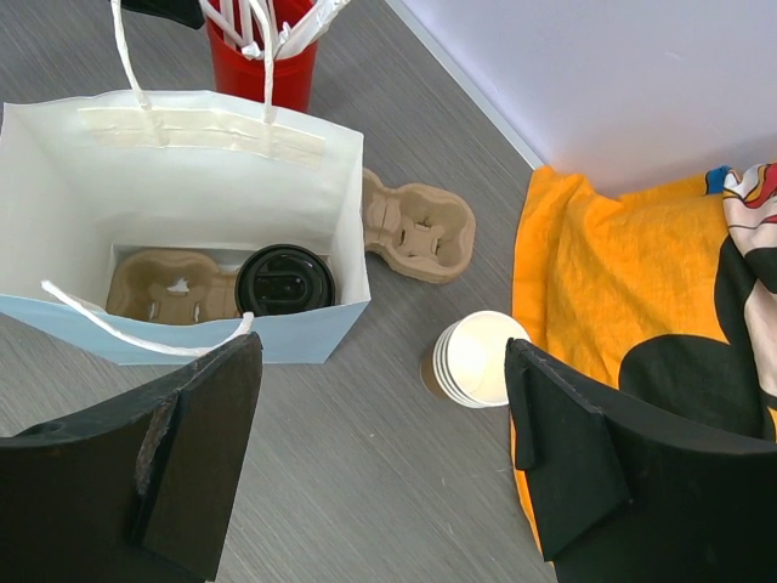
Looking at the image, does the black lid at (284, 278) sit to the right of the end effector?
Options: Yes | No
No
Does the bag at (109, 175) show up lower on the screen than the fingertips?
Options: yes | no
no
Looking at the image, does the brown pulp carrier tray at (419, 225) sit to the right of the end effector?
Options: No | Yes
Yes
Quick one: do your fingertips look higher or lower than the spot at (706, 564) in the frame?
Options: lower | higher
higher
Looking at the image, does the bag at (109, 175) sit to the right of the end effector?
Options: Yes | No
No
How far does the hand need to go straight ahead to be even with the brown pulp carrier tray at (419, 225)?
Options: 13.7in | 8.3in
13.7in
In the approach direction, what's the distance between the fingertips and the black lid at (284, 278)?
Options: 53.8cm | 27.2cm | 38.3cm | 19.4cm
19.4cm
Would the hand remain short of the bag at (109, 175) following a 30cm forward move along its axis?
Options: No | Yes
No
